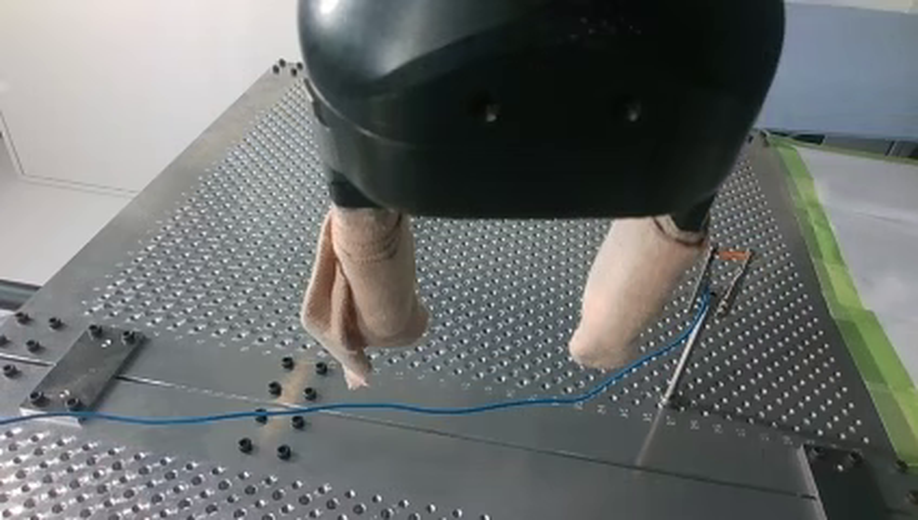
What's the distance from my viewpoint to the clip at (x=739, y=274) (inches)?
19.7in
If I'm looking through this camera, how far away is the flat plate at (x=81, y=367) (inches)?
21.5in
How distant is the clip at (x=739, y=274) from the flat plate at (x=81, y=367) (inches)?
21.0in
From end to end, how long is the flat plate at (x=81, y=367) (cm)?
9.1cm
